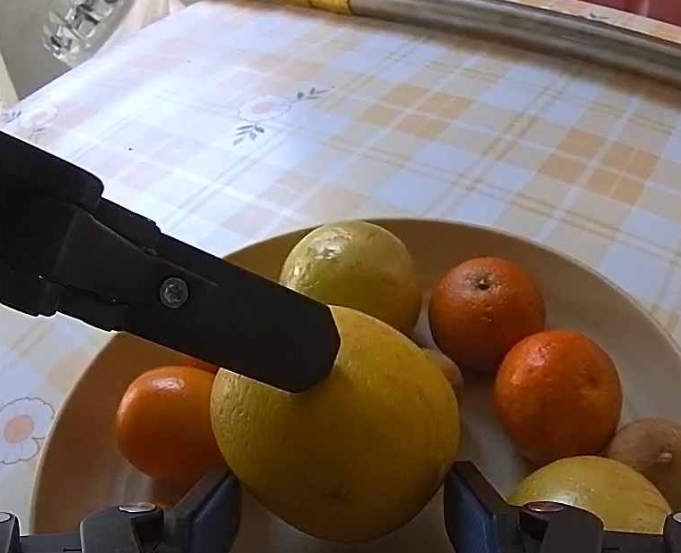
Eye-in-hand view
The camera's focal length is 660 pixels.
| which farther the surface at (385,168) or the surface at (0,207) | The surface at (385,168). |
| far object the surface at (15,157) vs the surface at (534,107) | The surface at (534,107). |
| distance from the surface at (529,133) to the surface at (263,90) | 16.3 cm. |
| depth order the surface at (529,133) vs the surface at (263,90) - farther | The surface at (263,90). |
